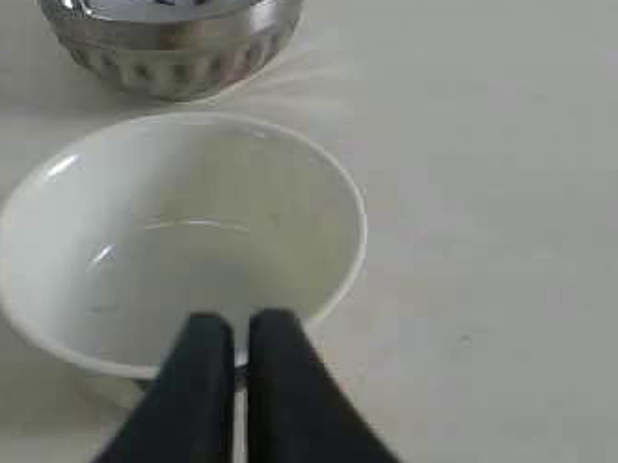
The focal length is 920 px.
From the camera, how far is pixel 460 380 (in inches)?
13.03

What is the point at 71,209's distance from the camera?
346 mm

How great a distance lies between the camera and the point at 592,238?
0.384 m

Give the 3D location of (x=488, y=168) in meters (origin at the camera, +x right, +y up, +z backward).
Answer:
(0.080, 0.029, -0.417)

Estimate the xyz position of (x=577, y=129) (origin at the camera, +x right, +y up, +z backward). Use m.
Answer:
(0.126, 0.049, -0.440)

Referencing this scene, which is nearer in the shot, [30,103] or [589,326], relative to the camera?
[589,326]

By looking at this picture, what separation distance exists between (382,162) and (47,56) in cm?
20.3

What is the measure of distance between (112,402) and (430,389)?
0.109 meters

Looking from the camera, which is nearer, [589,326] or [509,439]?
[509,439]

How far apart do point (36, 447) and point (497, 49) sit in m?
0.316

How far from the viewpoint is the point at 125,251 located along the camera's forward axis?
369 millimetres

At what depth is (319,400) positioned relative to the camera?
3.73 inches

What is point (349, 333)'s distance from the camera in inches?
13.63

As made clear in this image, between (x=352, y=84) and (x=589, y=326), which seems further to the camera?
(x=352, y=84)

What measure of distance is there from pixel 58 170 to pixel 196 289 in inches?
2.76

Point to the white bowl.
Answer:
[177, 238]

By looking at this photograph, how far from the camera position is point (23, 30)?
51.4 centimetres

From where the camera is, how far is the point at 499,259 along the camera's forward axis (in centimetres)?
37.5
